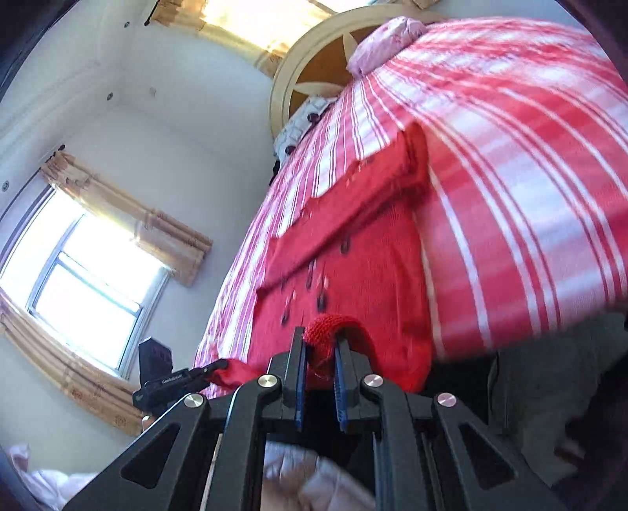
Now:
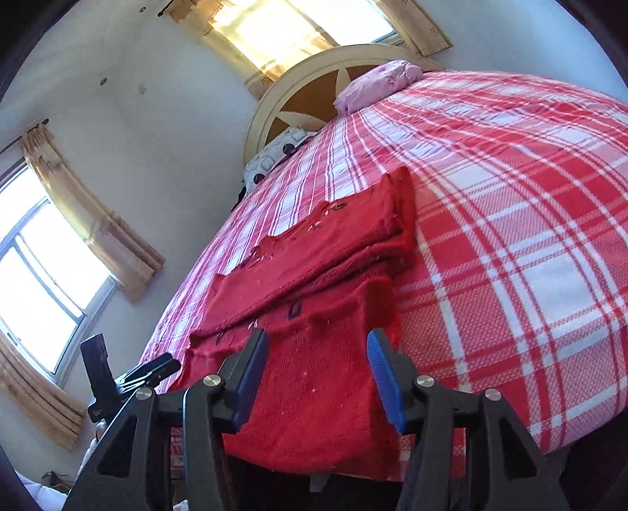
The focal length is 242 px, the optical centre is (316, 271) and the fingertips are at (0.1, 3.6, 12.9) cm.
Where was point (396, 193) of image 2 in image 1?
[410, 143]
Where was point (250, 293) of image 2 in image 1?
[305, 243]
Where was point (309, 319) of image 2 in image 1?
[358, 249]
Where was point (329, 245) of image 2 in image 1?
[365, 191]
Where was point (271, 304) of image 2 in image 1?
[325, 245]
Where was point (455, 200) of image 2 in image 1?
[457, 143]
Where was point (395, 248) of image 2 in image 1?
[413, 184]
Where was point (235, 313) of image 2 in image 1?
[295, 261]
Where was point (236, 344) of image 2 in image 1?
[299, 286]
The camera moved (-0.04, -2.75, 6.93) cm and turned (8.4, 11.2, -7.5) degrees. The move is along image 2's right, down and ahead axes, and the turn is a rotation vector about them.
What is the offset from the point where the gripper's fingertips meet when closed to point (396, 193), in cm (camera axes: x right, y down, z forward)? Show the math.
In image 1: (410, 143)
Lens distortion: too large to triangulate
Depth: about 22.8 cm
Right of the camera: about 8.2 cm
Down from the camera: about -7.9 cm
From the fingertips = (right, down, depth) - fingertips = (8.2, -7.9, 22.8) - (0.1, 3.6, 12.9) = (8.1, -11.5, 9.9) cm
Is that point where the fingertips would close? no
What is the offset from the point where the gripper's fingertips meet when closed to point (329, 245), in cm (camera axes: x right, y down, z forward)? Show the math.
In image 1: (365, 191)
Lens distortion: too large to triangulate
Depth: about 26.6 cm
Right of the camera = (x - centre x) * depth / focal length = (329 - 316) * 26.6 / 242 = 1.4 cm
Down from the camera = (y - centre y) * depth / focal length = (245 - 271) * 26.6 / 242 = -2.9 cm
From the fingertips = (right, down, depth) - fingertips = (1.4, -2.9, 26.6) - (0.1, 3.6, 12.9) = (1.3, -6.5, 13.7) cm
Is that point where the fingertips would close? no
